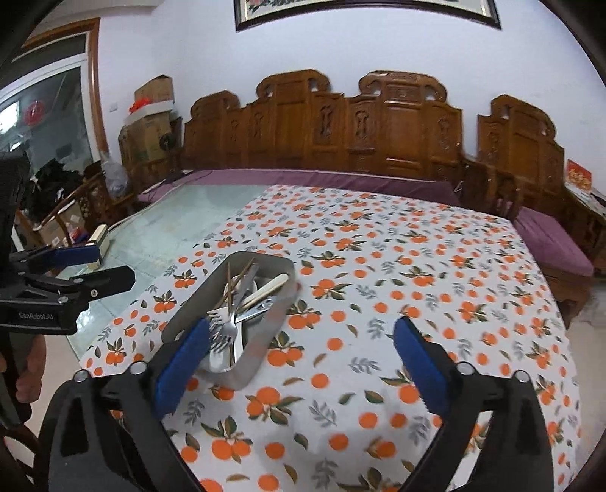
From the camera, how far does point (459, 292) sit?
0.339 m

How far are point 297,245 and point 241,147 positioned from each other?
53.71 inches

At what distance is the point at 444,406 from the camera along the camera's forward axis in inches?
2.28

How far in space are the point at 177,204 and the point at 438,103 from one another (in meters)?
1.415

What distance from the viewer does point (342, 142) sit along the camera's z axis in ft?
4.122

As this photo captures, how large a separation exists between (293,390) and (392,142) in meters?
1.311

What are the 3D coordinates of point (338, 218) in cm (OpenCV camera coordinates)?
(9.3, -9.3, 57.8)

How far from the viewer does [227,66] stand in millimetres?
1296

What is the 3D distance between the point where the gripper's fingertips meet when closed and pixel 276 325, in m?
0.194

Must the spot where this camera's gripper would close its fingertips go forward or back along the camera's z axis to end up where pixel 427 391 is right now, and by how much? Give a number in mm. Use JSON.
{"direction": "back", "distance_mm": 57}

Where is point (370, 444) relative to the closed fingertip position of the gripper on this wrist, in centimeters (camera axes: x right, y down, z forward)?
(7.2, 16.3, 4.9)

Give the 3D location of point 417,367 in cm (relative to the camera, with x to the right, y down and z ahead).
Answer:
(5.1, 5.0, 8.6)

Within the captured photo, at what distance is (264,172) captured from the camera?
140.6 centimetres

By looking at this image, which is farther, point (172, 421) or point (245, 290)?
point (245, 290)

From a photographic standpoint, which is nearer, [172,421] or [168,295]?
[172,421]

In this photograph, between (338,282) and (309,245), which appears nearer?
(338,282)

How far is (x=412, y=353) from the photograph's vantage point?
0.093m

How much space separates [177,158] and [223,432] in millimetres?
2140

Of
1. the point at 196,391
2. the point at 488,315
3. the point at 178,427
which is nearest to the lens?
the point at 178,427

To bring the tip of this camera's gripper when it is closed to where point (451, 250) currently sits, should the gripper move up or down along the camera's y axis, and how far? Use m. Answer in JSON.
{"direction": "up", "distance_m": 0.048}

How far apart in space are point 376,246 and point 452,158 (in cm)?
102.6

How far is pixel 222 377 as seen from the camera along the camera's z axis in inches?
8.76

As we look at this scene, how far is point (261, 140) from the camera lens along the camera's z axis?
1458mm

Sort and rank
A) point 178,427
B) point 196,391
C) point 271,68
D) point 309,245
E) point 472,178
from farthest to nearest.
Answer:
point 271,68
point 472,178
point 309,245
point 196,391
point 178,427

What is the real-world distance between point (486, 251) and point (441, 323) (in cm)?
27.9

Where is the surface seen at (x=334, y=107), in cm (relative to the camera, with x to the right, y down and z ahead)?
(19.9, -89.5, 119.6)

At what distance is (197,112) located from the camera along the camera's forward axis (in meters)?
1.573
